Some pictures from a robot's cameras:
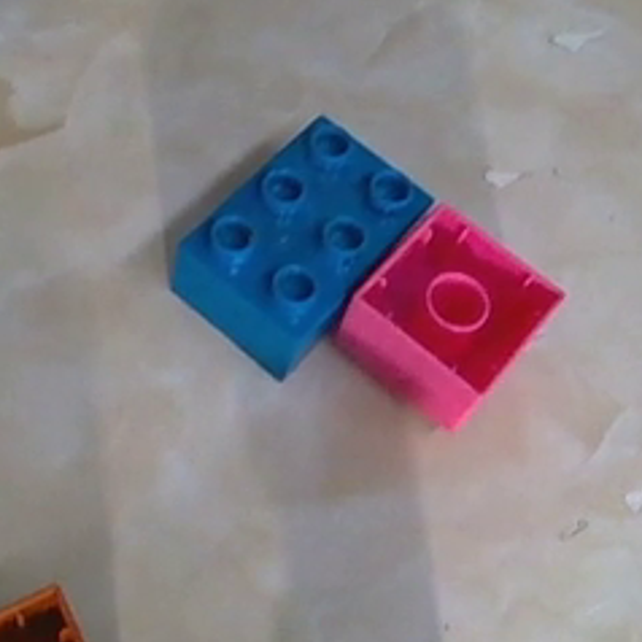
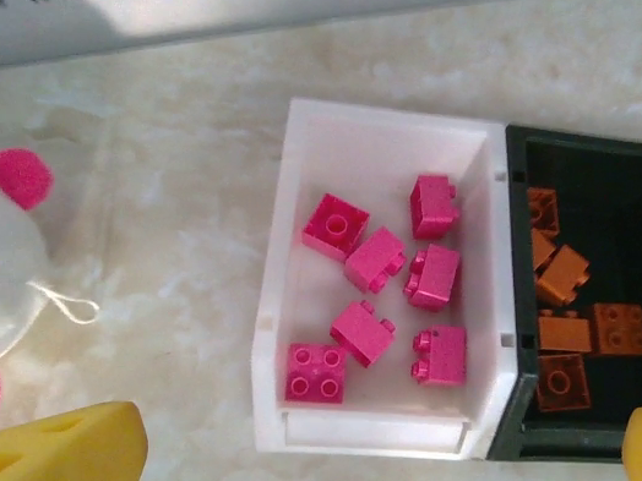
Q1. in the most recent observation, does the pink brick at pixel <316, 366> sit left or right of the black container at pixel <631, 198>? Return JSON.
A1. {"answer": "left"}

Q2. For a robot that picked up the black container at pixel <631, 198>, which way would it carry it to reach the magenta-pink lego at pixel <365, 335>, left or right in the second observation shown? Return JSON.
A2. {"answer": "left"}

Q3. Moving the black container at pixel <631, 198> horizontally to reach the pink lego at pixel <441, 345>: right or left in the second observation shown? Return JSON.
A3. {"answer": "left"}

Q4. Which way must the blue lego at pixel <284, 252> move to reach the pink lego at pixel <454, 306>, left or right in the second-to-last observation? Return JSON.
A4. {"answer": "right"}

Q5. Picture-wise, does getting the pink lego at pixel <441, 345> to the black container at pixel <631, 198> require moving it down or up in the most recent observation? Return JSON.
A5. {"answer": "up"}

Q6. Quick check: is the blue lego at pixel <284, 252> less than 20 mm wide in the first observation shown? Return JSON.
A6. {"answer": false}

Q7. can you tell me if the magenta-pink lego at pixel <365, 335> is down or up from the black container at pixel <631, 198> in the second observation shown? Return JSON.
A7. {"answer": "down"}

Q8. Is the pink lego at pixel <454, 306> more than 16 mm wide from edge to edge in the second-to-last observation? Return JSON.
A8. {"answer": true}

